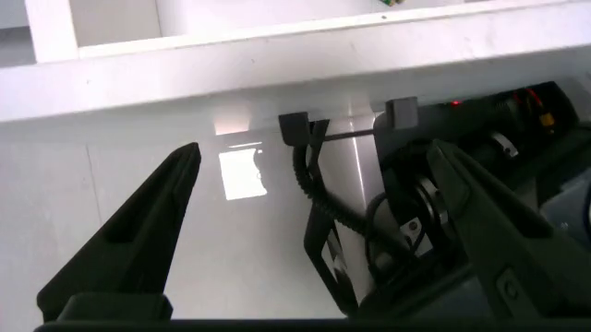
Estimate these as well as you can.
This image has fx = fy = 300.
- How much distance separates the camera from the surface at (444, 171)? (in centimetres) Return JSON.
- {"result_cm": 11.4}
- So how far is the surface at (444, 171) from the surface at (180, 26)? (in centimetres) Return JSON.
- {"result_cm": 25.1}
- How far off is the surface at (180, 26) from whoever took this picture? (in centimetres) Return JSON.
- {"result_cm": 26.3}
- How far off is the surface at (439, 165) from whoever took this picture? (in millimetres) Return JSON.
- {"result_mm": 118}
